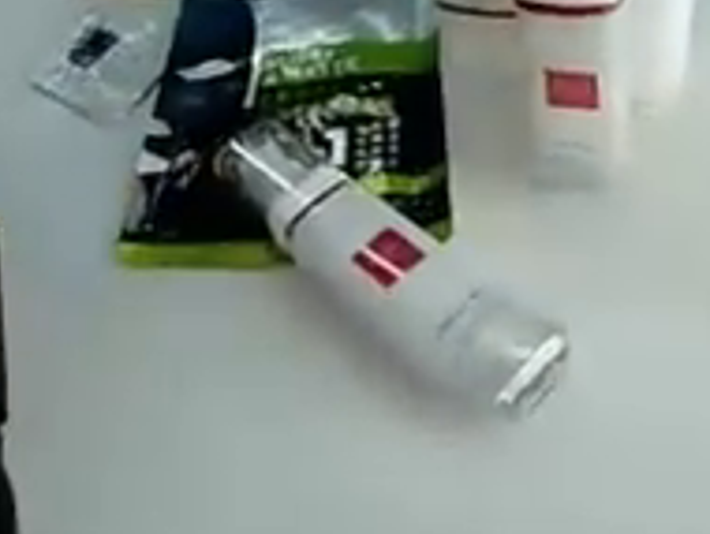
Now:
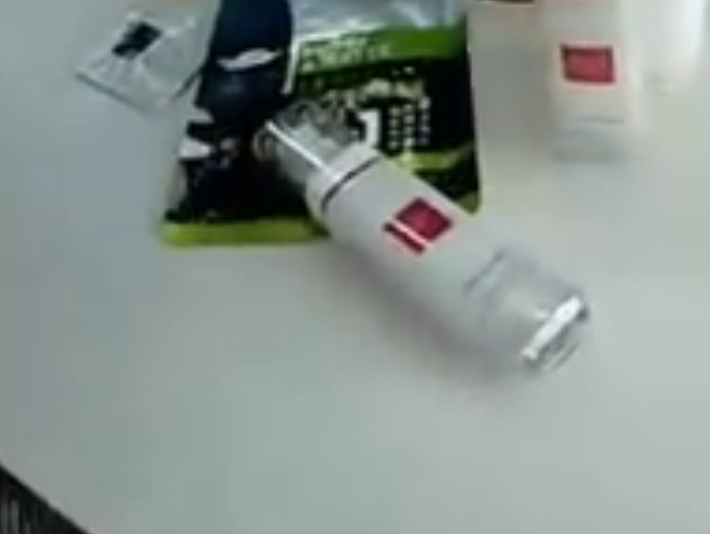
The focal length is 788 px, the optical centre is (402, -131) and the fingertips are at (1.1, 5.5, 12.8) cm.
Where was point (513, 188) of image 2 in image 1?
[486, 215]
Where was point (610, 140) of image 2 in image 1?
[591, 167]
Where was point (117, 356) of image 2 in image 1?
[72, 383]
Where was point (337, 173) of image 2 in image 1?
[305, 196]
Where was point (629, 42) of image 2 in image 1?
[615, 67]
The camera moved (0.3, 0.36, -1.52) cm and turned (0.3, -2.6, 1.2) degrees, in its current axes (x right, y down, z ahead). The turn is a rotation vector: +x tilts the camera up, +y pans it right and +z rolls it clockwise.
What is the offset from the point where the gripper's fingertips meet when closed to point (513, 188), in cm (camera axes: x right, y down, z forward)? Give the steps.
Match in image 1: (486, 215)
Lens distortion: too large to triangulate
Depth ≈ 24.3 cm
Right of the camera ≈ 3.7 cm
Down from the camera ≈ 10.5 cm
Offset = (right, down, depth) - fingertips = (3.7, 10.5, 24.3) - (1.1, 5.5, 12.8) = (2.6, 5.0, 11.5) cm
Would the fingertips close on that exact spot? no
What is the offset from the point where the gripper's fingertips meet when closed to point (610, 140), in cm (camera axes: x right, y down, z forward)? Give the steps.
Match in image 1: (591, 167)
Lens distortion: large, but it mostly cancels out here
Corrected for the turn = (591, 167) rotated by (-0.3, 2.6, -1.2) degrees = (636, 171)
Shift in y = 171 - 140 = 31 px
Pixels from centre = 171 - (-131) = 302 px
Depth = (focal length × move down - pixels from centre × move ahead) / shift = (788 × 0.36 - 302 × (-1.52)) / 31 = (283.68 - (-459.04)) / 31 = 742.72 / 31 = 24.0 cm
Right of the camera ≈ 6.8 cm
Down from the camera ≈ 8.8 cm
Offset = (right, down, depth) - fingertips = (6.8, 8.8, 24.0) - (1.1, 5.5, 12.8) = (5.7, 3.3, 11.2) cm
Would the fingertips close on that exact spot? no
